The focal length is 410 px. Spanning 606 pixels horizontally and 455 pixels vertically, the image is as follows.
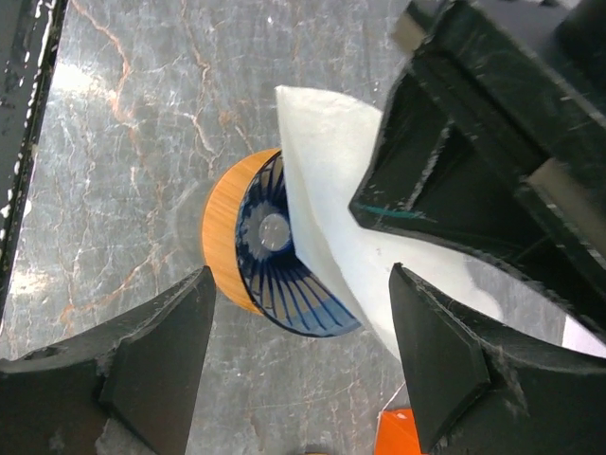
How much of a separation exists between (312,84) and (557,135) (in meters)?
0.36

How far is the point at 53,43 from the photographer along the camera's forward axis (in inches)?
12.23

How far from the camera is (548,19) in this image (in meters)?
0.10

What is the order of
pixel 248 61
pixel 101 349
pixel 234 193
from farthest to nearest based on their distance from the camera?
pixel 248 61 → pixel 234 193 → pixel 101 349

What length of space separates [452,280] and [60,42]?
0.33 metres

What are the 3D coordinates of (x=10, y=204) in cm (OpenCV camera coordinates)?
(-21.6, -1.7, 30.2)

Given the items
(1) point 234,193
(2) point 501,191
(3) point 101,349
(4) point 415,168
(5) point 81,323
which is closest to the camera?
(3) point 101,349

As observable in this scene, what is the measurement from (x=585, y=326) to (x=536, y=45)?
0.06 metres

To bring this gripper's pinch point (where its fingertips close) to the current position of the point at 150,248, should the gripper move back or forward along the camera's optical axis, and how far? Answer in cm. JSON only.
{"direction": "forward", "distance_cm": 19.8}

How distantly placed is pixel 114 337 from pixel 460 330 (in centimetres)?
7.2

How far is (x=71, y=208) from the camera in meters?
0.32

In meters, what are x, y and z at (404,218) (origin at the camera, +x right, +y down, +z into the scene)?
(0.038, -0.003, 0.152)

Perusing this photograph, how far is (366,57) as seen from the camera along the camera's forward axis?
0.44 metres

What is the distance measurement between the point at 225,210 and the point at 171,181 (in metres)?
0.15

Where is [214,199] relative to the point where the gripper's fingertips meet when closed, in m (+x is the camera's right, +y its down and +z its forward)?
(-0.048, -0.033, 0.077)

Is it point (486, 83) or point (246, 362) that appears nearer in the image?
point (486, 83)

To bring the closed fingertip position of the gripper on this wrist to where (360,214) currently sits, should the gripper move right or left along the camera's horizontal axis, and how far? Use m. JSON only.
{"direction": "right", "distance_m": 0.025}

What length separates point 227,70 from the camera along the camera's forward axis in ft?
1.22

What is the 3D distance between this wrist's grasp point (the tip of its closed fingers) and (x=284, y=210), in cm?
11.7

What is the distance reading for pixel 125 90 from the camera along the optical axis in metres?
0.33

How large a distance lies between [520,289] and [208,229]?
49.5 cm

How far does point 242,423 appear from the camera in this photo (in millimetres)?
390

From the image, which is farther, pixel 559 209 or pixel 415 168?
pixel 415 168

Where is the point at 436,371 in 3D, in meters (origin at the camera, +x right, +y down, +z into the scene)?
(0.032, 0.034, 0.096)

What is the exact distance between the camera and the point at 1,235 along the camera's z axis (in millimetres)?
301

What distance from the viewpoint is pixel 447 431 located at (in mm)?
89

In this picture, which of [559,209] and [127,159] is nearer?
[559,209]
